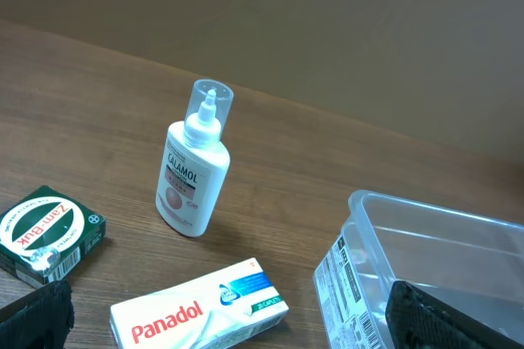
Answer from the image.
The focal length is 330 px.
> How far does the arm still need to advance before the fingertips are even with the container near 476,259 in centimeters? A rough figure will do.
17
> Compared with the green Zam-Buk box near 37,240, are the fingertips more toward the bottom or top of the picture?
bottom
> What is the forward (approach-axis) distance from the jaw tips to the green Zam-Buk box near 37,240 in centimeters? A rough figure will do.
12
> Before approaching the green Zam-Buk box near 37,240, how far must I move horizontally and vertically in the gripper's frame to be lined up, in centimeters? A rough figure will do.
left: 14 / down: 7
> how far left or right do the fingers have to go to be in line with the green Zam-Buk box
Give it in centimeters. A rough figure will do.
left: 14
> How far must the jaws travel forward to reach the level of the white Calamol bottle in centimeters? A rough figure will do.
16
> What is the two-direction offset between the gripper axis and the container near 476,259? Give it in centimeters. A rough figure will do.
right: 22 / down: 12
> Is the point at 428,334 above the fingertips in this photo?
no
